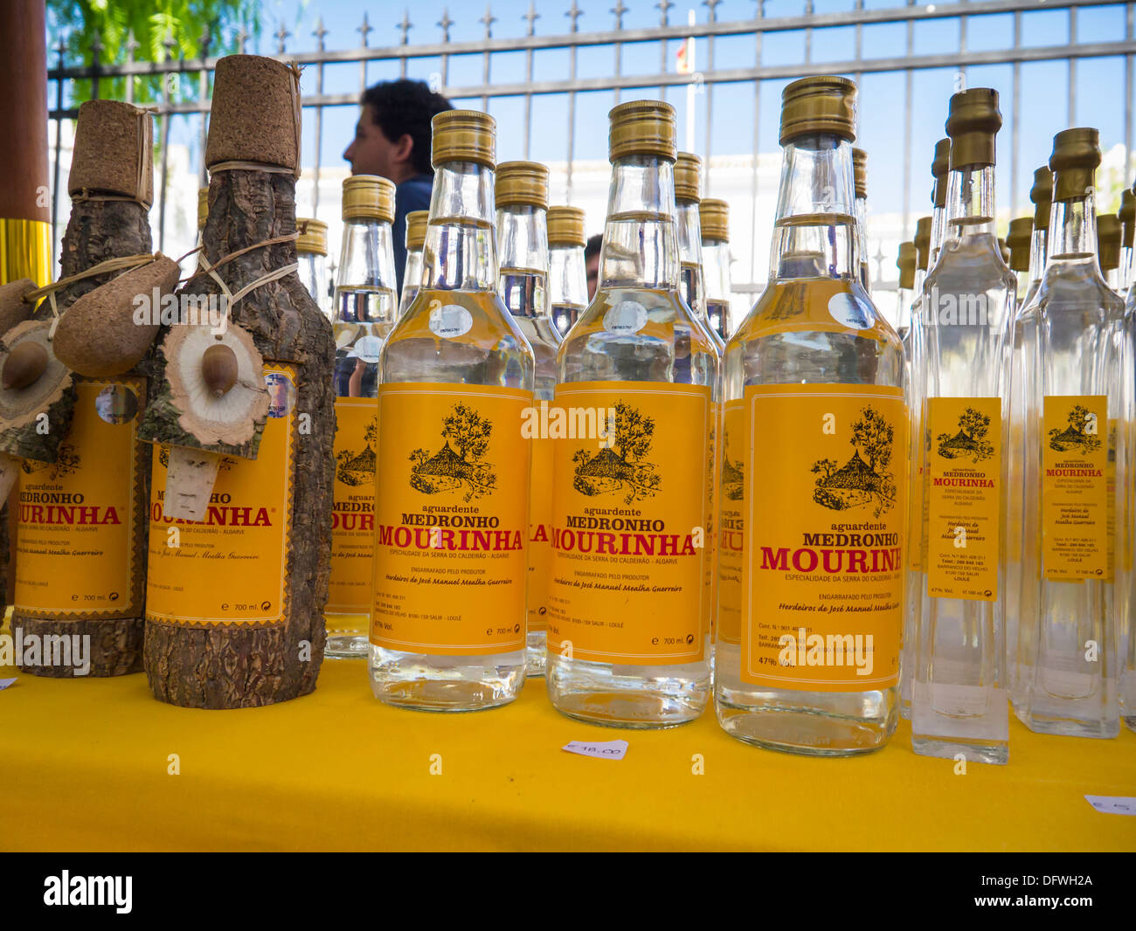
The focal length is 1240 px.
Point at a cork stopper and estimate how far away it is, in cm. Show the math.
Pixel: (254, 113)
Edge pixels: (253, 55), (257, 163)
Span in pixels = sqrt((257 - 253)^2 + (163 - 55)^2) = 108 px
Actual span: about 5.3 cm
Distance from the camera = focal length * actual span / span in pixels = 1240 * 5.3 / 108 = 60.9 cm
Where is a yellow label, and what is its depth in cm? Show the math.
Pixel: (822, 534)
Edge pixels: (820, 689), (825, 385)
Span in pixels = sqrt((825 - 820)^2 + (689 - 385)^2) = 304 px
Actual span: about 13.3 cm
Distance from the camera = focal length * actual span / span in pixels = 1240 * 13.3 / 304 = 54.2 cm
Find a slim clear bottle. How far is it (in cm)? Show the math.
Pixel: (806, 413)
Edge pixels: (810, 754), (819, 78)
Span in pixels = sqrt((819 - 810)^2 + (754 - 78)^2) = 676 px
Actual span: about 30.1 cm
Distance from the camera = focal length * actual span / span in pixels = 1240 * 30.1 / 676 = 55.2 cm
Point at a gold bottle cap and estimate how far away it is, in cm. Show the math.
Pixel: (973, 127)
Edge pixels: (966, 167), (978, 87)
Span in pixels = sqrt((978 - 966)^2 + (167 - 87)^2) = 81 px
Actual span: about 3.6 cm
Distance from the camera = focal length * actual span / span in pixels = 1240 * 3.6 / 81 = 55.1 cm
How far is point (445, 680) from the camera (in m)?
0.61
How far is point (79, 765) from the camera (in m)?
0.51
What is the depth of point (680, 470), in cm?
57.8
